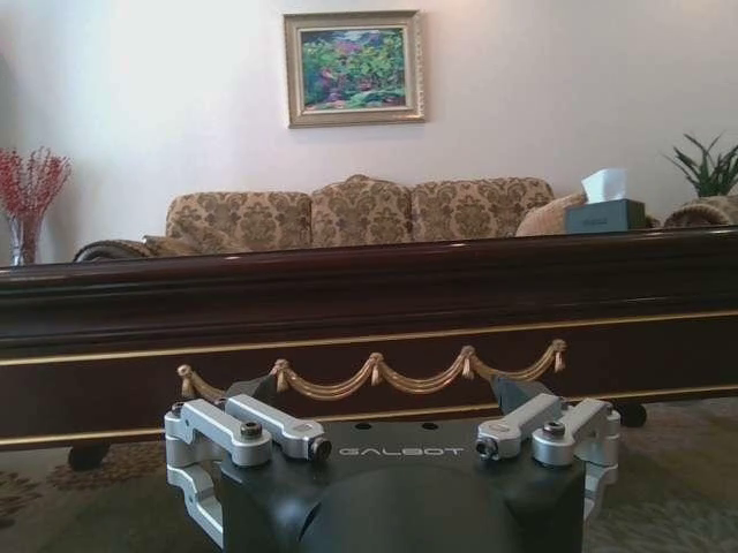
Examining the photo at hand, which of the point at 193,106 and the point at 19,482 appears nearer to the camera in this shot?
the point at 19,482

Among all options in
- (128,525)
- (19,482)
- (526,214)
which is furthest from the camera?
(526,214)

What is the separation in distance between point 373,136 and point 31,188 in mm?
1892

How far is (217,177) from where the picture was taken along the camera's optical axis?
101.12 inches

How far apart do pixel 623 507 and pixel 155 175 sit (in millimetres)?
2609

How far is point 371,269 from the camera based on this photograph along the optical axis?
485 mm

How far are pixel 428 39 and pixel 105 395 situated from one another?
2.681m

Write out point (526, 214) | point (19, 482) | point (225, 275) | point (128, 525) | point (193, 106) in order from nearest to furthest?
point (225, 275) → point (128, 525) → point (19, 482) → point (526, 214) → point (193, 106)

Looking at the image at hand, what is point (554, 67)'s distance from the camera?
2620mm

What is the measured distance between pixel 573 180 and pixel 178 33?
243.5cm

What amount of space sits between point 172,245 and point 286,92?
1.276m

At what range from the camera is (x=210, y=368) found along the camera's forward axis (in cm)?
50.5

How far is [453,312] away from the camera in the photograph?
0.509 meters

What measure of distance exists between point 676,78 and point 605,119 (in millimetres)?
495

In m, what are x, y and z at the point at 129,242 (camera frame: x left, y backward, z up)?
(0.903, -1.732, 0.142)

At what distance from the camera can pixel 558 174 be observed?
2616mm

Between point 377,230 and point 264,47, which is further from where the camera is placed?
point 264,47

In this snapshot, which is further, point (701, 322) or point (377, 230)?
point (377, 230)

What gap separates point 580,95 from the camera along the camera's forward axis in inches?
103.25

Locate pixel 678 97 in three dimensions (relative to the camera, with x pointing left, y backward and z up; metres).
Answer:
(-1.866, -2.641, 1.080)

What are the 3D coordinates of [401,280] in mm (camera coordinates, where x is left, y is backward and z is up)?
(-42, -494, -1)

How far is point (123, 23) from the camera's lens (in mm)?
2547

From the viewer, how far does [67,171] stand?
253.7cm
